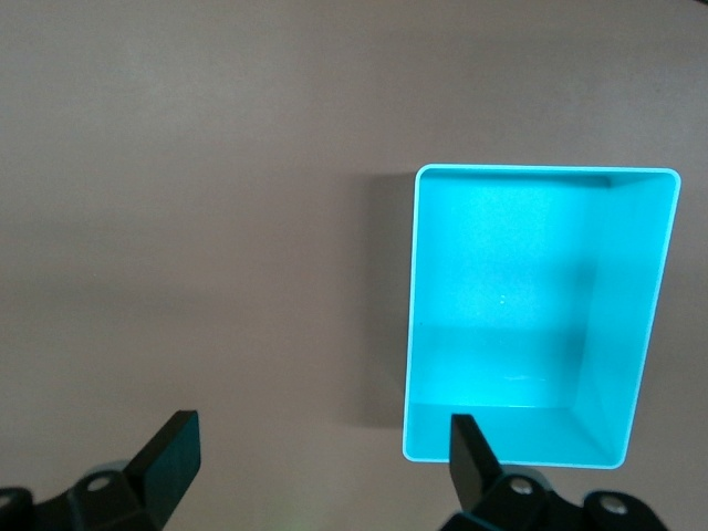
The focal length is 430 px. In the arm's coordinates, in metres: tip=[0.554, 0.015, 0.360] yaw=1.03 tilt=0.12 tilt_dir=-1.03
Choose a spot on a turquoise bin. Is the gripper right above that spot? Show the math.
Turquoise bin: pixel (537, 270)
Where the gripper would land: (361, 248)
Error right in the image ≈ 0.209 m
Error up in the image ≈ -0.026 m
Image right, in the arm's axes = (cos(yaw), sin(yaw)) = (cos(1.03), sin(1.03)) = (0.515, 0.857)
Image up, in the arm's axes = (-sin(yaw), cos(yaw)) = (-0.857, 0.515)
Move = error right × image right + error up × image up = 0.209 × (0.515, 0.857) + (-0.026) × (-0.857, 0.515) = (0.130, 0.166) m
Goal = tip + move = (0.554, 0.015) + (0.130, 0.166) = (0.684, 0.181) m
Distance to move = √(0.130² + 0.166²) = 0.211 m
Lined up (within 0.02 m)? 0.211 ≥ 0.02, so no
